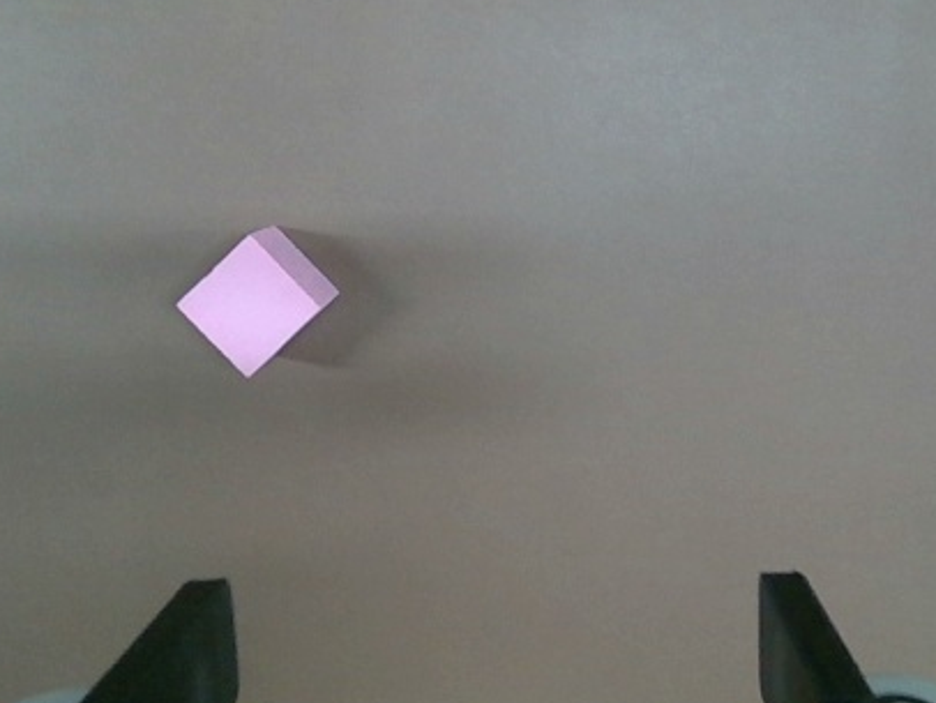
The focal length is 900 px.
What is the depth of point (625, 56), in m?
0.559
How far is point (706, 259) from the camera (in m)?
0.581
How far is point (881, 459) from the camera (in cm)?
60.5
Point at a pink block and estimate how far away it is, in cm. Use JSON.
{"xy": [259, 298], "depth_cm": 51.5}
